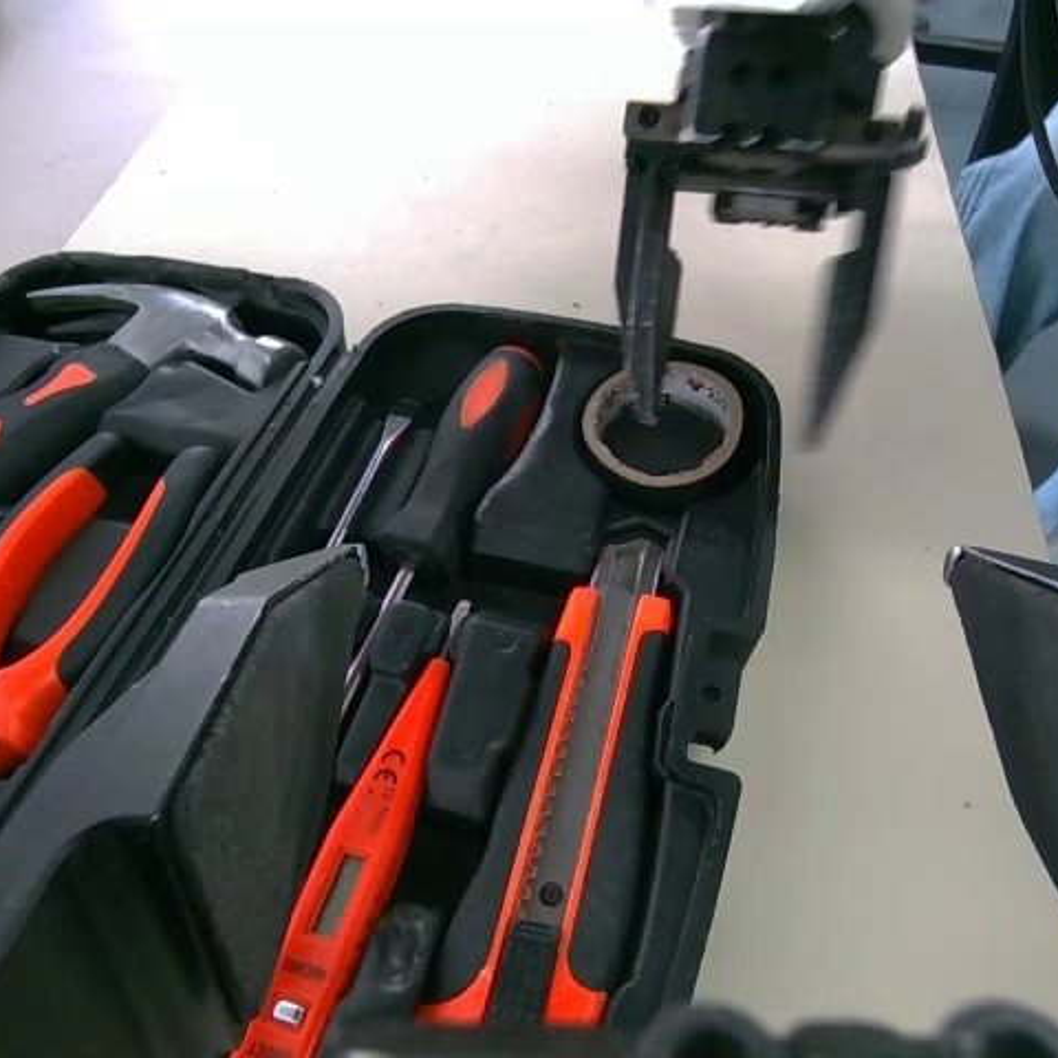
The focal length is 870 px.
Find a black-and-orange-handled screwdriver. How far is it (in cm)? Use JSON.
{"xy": [490, 417], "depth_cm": 26.6}
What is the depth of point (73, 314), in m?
0.318
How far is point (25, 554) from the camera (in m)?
0.234
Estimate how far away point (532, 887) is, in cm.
18.8
